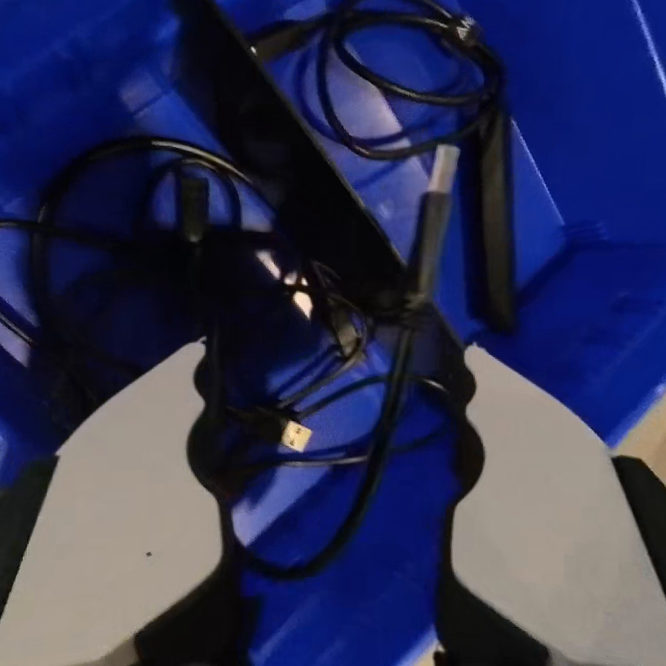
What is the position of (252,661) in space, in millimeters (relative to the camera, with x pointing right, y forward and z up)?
(-32, 205, -133)

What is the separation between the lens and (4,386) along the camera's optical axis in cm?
19.3

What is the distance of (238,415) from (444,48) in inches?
7.86

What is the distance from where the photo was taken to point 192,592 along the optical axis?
2.53 inches

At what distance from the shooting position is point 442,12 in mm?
260

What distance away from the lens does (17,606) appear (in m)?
0.063

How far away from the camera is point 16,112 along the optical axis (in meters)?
0.160

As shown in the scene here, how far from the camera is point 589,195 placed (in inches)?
11.27

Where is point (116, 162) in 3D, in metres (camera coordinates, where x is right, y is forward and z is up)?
(-0.085, 0.224, 0.064)

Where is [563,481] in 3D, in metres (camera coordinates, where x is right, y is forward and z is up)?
(0.036, 0.082, -0.024)

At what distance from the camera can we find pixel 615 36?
0.233 m

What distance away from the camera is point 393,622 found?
18.4 cm

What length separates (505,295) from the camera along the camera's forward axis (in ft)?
0.887
